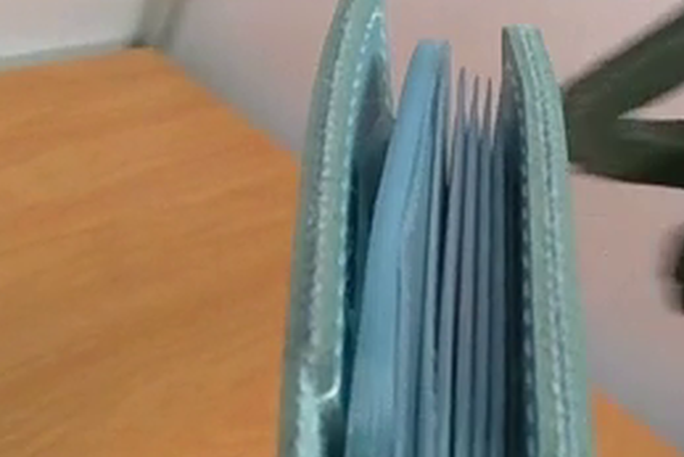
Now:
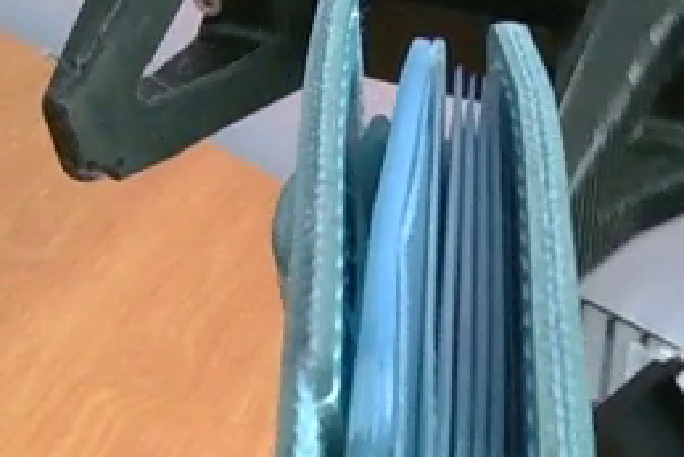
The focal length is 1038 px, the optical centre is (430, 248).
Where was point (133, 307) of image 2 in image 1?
out of view
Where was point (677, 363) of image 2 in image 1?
out of view
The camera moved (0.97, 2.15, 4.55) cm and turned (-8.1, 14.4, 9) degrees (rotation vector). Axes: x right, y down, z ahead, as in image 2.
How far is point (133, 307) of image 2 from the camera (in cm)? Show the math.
In image 1: out of view, so can't triangulate
Depth ≈ 59.8 cm
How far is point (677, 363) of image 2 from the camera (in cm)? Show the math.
In image 1: out of view, so can't triangulate
Depth ≈ 49.1 cm
